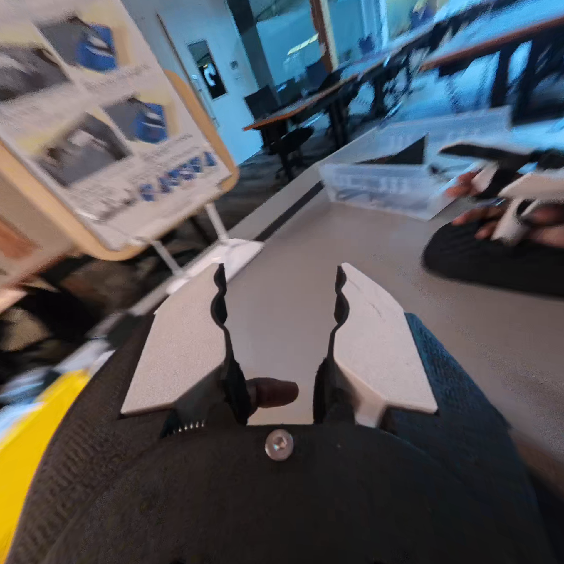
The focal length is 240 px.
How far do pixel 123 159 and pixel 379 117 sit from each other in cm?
443.0

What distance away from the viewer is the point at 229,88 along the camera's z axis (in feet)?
15.336

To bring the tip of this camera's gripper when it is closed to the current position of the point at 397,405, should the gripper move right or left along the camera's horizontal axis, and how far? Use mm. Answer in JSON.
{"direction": "right", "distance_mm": 30}

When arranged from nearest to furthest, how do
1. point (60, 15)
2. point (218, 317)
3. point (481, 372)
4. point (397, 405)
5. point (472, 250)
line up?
point (397, 405)
point (218, 317)
point (481, 372)
point (472, 250)
point (60, 15)

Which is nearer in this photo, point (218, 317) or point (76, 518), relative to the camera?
point (76, 518)

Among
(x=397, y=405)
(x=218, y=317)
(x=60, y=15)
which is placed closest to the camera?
(x=397, y=405)

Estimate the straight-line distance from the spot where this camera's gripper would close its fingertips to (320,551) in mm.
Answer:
119

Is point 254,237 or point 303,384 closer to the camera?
point 303,384

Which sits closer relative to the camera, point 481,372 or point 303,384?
point 481,372

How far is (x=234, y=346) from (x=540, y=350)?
1.172 feet

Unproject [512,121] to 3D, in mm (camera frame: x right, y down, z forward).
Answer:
(1986, -1384, 2037)

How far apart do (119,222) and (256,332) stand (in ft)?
1.024

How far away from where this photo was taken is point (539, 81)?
2197 millimetres

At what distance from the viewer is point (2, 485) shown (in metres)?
0.259

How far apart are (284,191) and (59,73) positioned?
0.570 metres

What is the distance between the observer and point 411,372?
0.068 meters

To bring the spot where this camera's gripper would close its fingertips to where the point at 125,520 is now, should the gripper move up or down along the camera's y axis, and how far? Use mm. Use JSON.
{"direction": "down", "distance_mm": 50}

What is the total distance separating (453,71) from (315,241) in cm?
173.3

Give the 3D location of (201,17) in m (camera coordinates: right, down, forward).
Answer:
(-1.387, -4.572, 4.085)

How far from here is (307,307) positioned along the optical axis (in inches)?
14.85

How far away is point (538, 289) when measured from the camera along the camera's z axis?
0.841ft

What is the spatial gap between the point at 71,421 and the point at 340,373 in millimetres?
69

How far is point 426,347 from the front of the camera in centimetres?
7.6

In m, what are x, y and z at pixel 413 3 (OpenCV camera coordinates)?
(2.537, -5.371, 4.567)

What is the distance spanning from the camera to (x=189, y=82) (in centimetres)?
416.0

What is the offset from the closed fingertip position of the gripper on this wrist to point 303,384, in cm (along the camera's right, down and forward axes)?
(2.7, 13.4, 14.3)

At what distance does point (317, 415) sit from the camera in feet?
0.828
